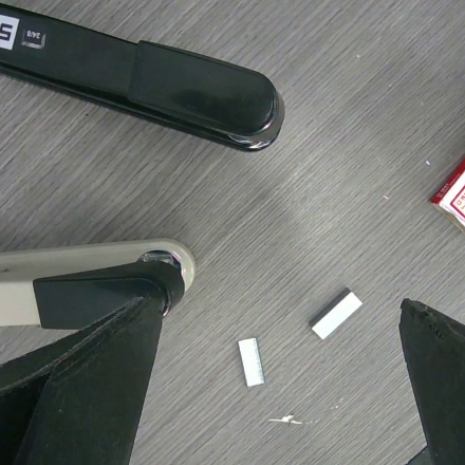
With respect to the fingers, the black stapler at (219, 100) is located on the left.
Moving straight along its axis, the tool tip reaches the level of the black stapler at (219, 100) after 7.8 cm.
